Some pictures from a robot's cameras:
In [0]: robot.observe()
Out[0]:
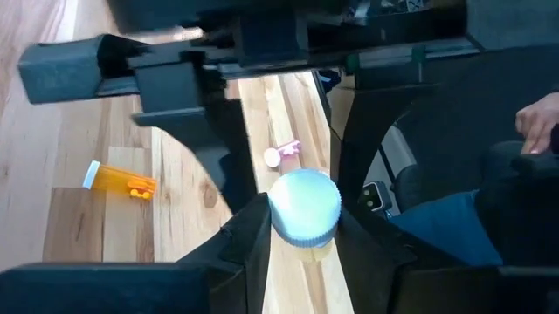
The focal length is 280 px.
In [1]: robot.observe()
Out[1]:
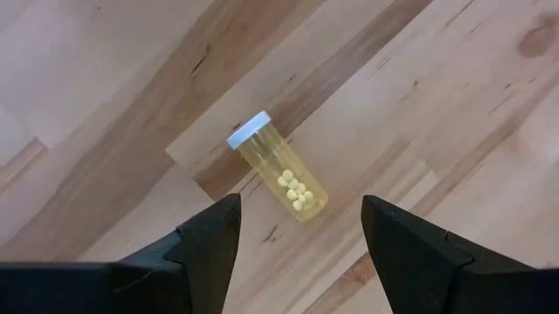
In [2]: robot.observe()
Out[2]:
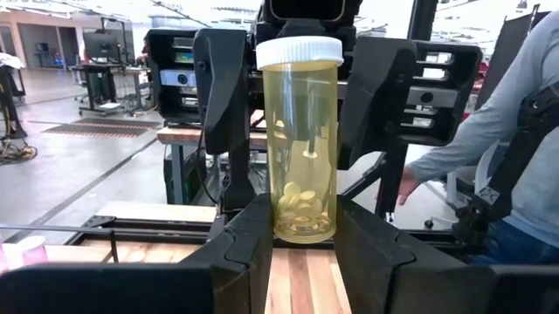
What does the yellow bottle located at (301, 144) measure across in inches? 1 inch
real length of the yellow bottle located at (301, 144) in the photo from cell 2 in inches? 3 inches
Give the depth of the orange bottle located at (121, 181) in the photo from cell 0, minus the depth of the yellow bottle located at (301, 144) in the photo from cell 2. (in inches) 7 inches
